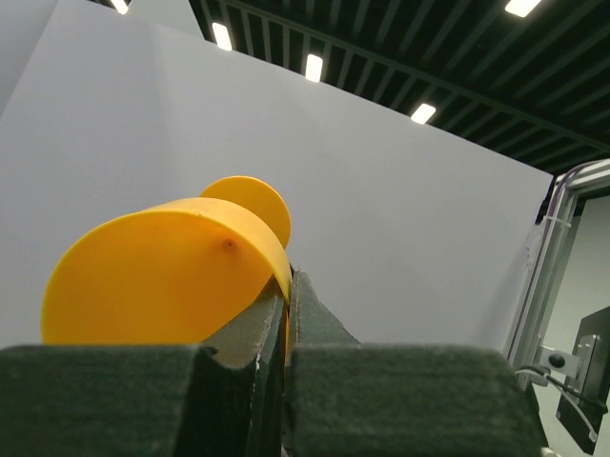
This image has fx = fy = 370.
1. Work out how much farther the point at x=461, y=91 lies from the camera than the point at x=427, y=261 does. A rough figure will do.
It's 1.96 m farther away.
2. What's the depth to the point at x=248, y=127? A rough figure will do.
0.70 m.
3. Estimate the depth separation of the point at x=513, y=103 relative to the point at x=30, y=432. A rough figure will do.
2.65 m more distance.
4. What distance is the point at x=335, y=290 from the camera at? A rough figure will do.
Looks like 0.68 m.
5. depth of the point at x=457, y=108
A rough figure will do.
About 2.92 m from the camera.
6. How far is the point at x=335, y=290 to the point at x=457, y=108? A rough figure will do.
Somewhere around 2.73 m.
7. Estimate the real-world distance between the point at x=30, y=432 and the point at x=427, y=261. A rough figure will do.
Roughly 0.71 m.
